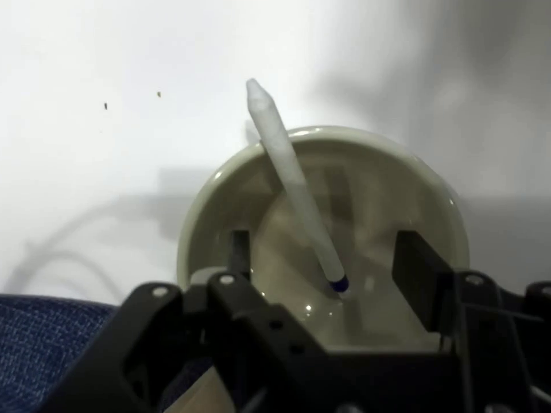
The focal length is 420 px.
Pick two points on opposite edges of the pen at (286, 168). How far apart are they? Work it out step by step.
Physical size: about 13.5 cm
Edges: (249, 80), (341, 296)
Size in the image = sqrt((341 - 249)^2 + (296 - 80)^2) = 235 px
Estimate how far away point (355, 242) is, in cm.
25.0
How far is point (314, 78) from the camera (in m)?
0.228
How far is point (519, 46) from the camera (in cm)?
22.1
